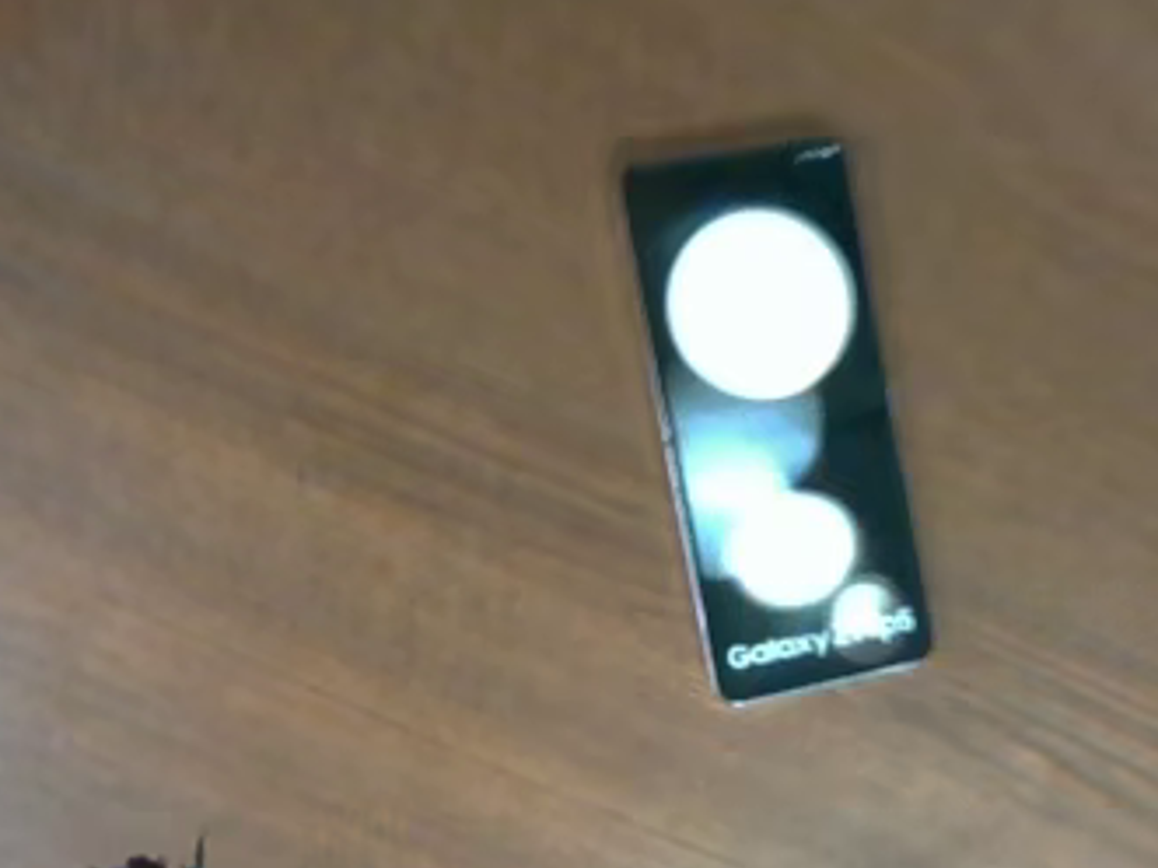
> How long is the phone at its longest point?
16.5 centimetres
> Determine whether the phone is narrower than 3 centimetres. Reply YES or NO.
NO
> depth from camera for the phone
34.5 centimetres
